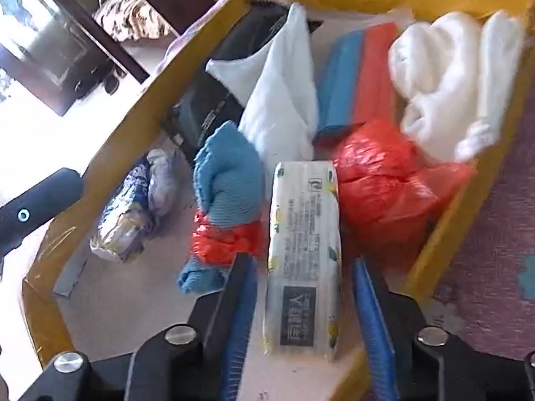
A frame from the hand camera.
Query: Which way, left or right, would the black pouch seen at column 209, row 103 travel in the picture if someone kicked it straight away from the blue-and-red pack seen at column 358, row 85?
Result: Left
Query: Does hugging the right side of the frame give more or less clearance from the white towel seen at column 449, row 85 than hugging the left side?
Result: Less
